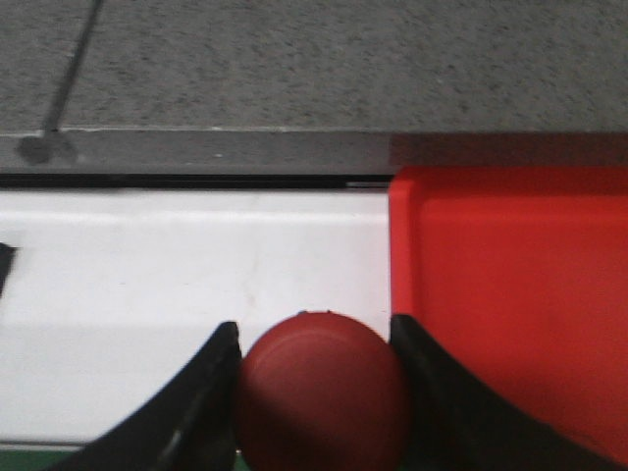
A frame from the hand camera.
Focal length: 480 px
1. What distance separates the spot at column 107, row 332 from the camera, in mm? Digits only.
333
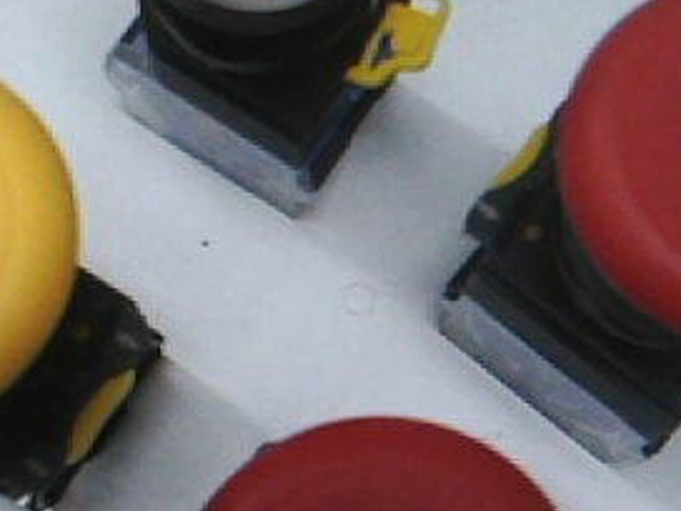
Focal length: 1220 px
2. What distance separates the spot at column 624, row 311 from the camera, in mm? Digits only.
133
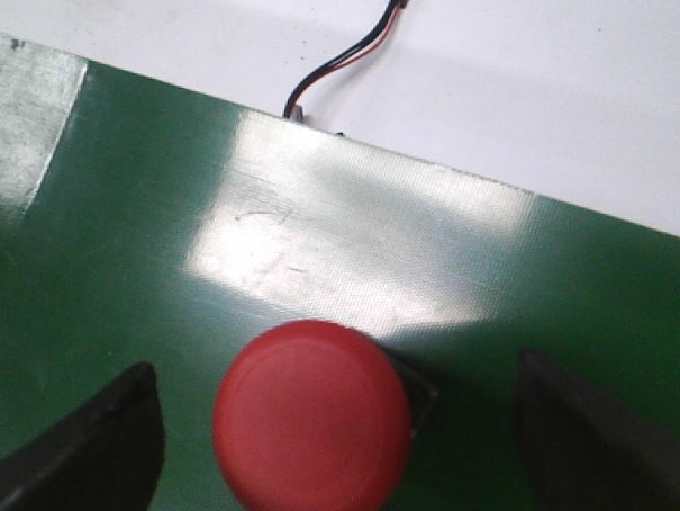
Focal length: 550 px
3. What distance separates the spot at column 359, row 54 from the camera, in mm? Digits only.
269
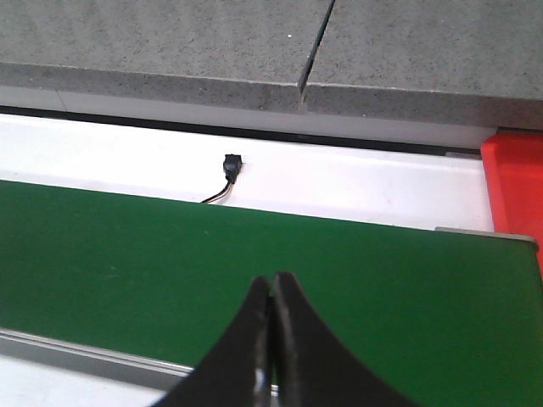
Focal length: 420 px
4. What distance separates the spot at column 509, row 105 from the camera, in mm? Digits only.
431
